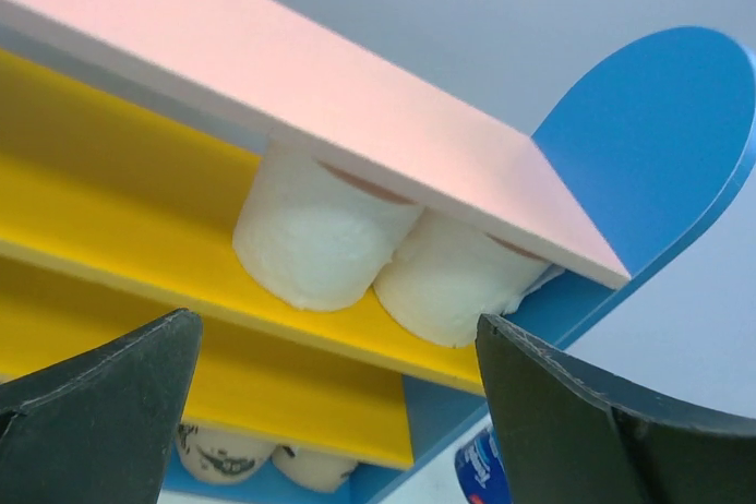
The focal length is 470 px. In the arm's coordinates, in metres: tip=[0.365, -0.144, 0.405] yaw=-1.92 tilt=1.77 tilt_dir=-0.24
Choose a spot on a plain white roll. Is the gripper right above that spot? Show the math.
Plain white roll: pixel (321, 231)
Going straight down, the gripper lands at: (214, 490)
Gap right in the image ~ 0.013 m
Gap up in the image ~ 0.134 m
Image right, in the arm's axes = (cos(yaw), sin(yaw)) = (cos(-1.92), sin(-1.92)) = (-0.342, -0.940)
Image up, in the arm's axes = (-sin(yaw), cos(yaw)) = (0.940, -0.342)
Move = gap right * image right + gap up * image up = 0.013 * (-0.342, -0.940) + 0.134 * (0.940, -0.342) = (0.122, -0.058) m
Goal = tip + move = (0.365, -0.144) + (0.122, -0.058) = (0.487, -0.202) m
Length of the move = sqrt(0.122**2 + (-0.058)**2) = 0.135 m
Lined up (within 0.02 m)? 0.135 >= 0.02, so no
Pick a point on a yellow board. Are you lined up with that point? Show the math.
Yellow board: pixel (47, 175)
Going straight down, the gripper lands at: (214, 490)
Gap right in the image ~ -0.156 m
Gap up in the image ~ 0.168 m
Image right, in the arm's axes = (cos(yaw), sin(yaw)) = (cos(-1.92), sin(-1.92)) = (-0.342, -0.940)
Image up, in the arm's axes = (-sin(yaw), cos(yaw)) = (0.940, -0.342)
Move = gap right * image right + gap up * image up = -0.156 * (-0.342, -0.940) + 0.168 * (0.940, -0.342) = (0.211, 0.089) m
Goal = tip + move = (0.365, -0.144) + (0.211, 0.089) = (0.576, -0.055) m
Length of the move = sqrt(0.211**2 + 0.089**2) = 0.229 m
Lined up (within 0.02 m)? 0.229 >= 0.02, so no
